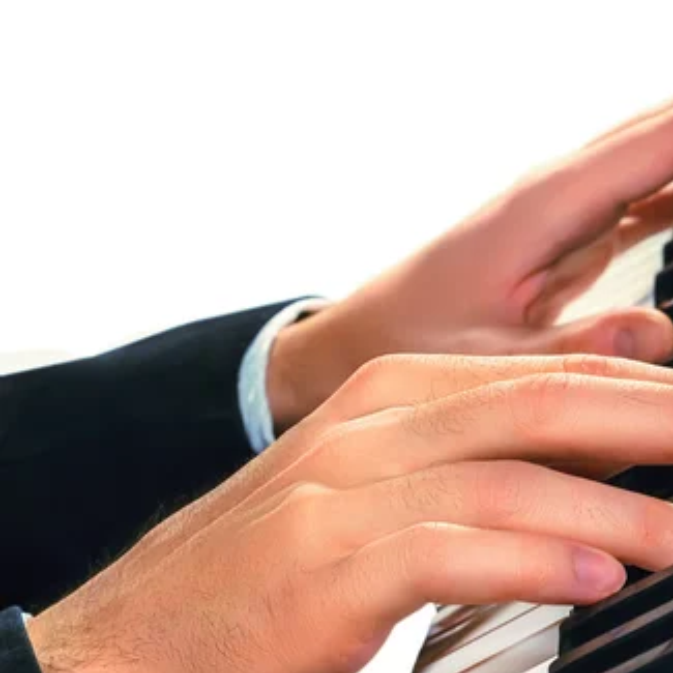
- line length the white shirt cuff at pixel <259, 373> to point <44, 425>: 8.4 cm
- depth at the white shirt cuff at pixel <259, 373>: 96.9 cm
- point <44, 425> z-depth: 98.0 cm
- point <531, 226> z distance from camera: 85.0 cm
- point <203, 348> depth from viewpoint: 98.7 cm
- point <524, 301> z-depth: 87.2 cm
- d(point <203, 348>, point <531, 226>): 18.4 cm
